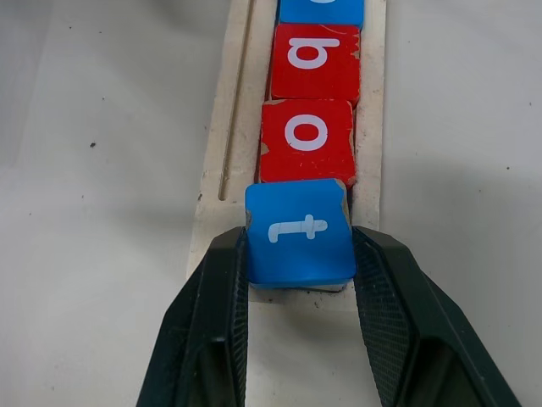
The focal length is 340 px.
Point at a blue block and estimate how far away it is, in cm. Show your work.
Position in the image: (298, 222)
Edge pixels: (296, 182), (303, 286)
Apparent size = sqrt((303 - 296)^2 + (286 - 182)^2) = 104 px
Real size ≈ 2.9 cm
Distance from the camera = focal length * real size / apparent size = 340 * 2.9 / 104 = 9.5 cm
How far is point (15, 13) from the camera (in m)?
0.144
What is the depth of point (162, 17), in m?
0.140
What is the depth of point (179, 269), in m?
0.112
